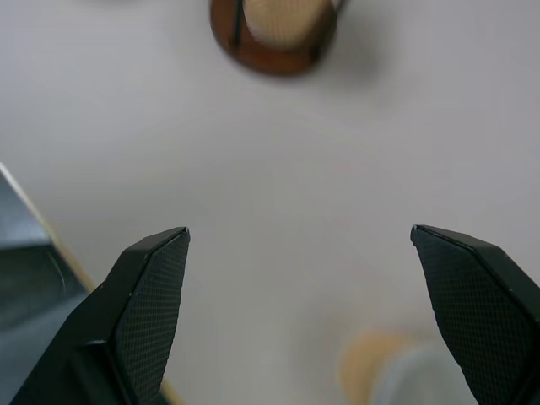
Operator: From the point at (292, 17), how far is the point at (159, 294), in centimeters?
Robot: 21.8
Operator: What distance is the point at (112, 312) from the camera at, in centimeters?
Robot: 6.1
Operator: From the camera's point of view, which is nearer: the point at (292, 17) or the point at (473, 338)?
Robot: point at (473, 338)
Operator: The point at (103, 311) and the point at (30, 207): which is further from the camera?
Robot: point at (30, 207)
